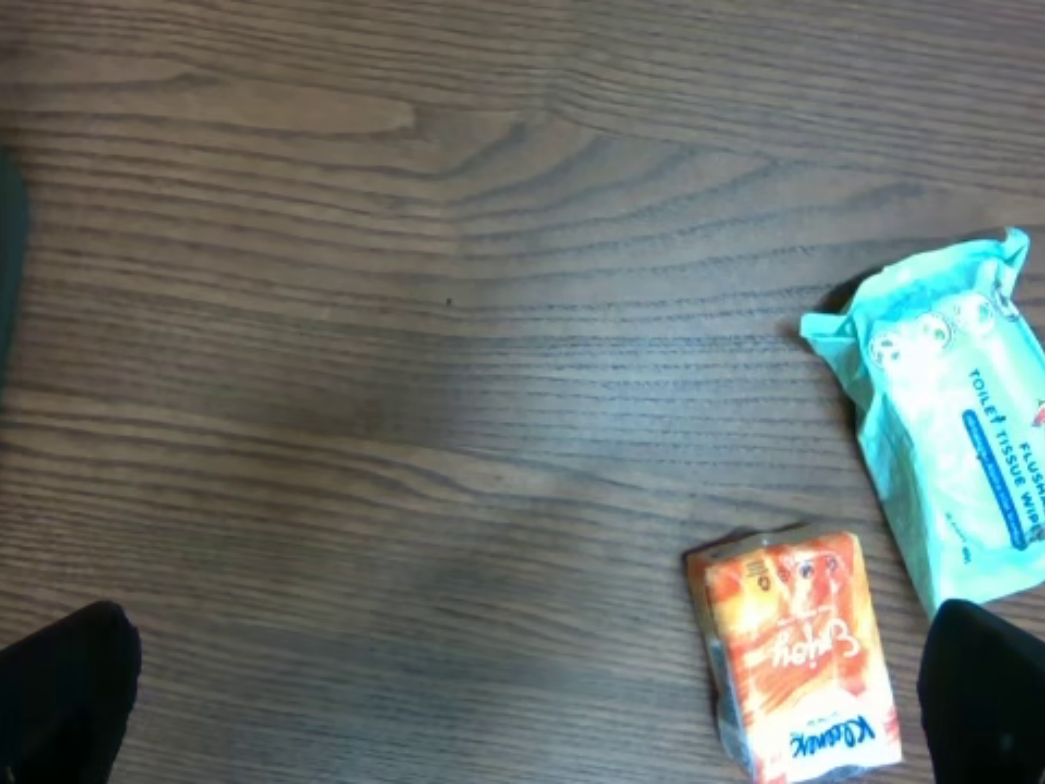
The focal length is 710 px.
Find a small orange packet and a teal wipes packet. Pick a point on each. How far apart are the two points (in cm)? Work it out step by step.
Small orange packet: pixel (778, 584), depth ≈ 22.3 cm
Teal wipes packet: pixel (991, 467), depth ≈ 22.5 cm
Difference across the image ≈ 7.9 cm
Depth difference = 22.5 - 22.3 = 0.2 cm
Distance = √(difference across the image² + depth difference²) = √(7.9² + 0.2²) = 7.9 cm
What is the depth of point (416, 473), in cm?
25.1
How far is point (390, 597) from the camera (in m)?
0.250
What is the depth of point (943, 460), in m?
0.226
